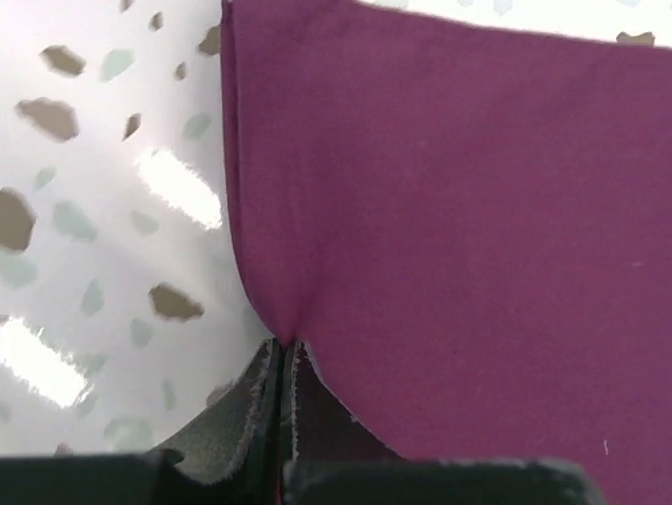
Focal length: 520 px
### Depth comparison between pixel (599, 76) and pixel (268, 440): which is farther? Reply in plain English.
Pixel (599, 76), by depth.

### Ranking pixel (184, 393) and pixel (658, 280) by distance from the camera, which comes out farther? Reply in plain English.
The more distant is pixel (658, 280).

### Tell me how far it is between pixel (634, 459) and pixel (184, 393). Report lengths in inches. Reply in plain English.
Best guess: 7.1 inches.

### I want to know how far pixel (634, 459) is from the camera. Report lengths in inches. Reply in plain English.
Estimated at 8.3 inches.

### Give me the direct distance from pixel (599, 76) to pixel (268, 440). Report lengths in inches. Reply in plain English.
Best guess: 8.4 inches.

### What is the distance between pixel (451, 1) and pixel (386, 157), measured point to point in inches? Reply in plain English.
About 2.8 inches.

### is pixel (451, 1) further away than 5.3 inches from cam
yes

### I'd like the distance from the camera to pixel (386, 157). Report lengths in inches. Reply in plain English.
I'd estimate 7.9 inches.

